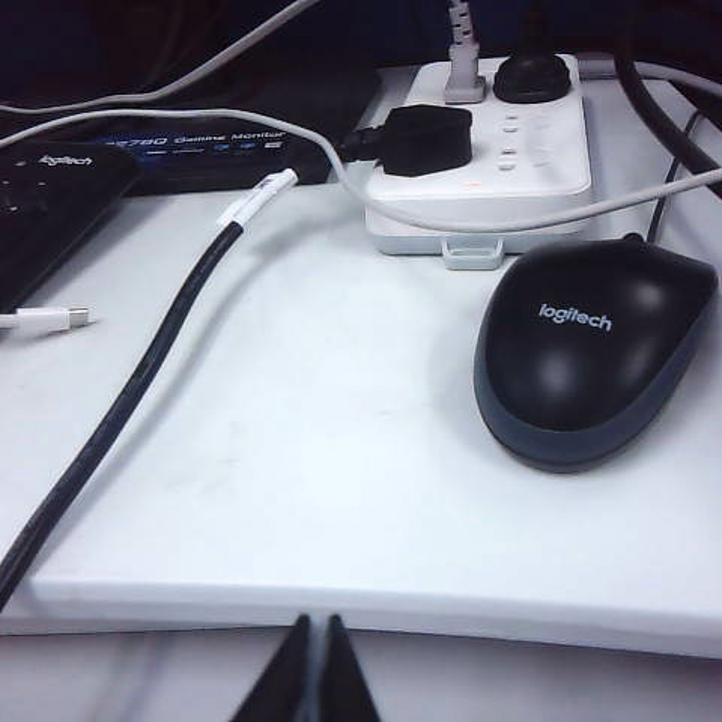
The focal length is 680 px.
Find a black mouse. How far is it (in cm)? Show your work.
Pixel: (591, 354)
Edges: (489, 300), (673, 392)
Size in pixels = sqrt((673 - 489)^2 + (392 - 300)^2) = 206 px
Actual size ≈ 5.9 cm
Distance = focal length * actual size / size in pixels = 680 * 5.9 / 206 = 19.5 cm
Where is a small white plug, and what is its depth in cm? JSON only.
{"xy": [47, 316], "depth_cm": 26.5}
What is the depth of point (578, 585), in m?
0.166
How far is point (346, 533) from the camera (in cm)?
18.1
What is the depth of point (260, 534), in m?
0.183
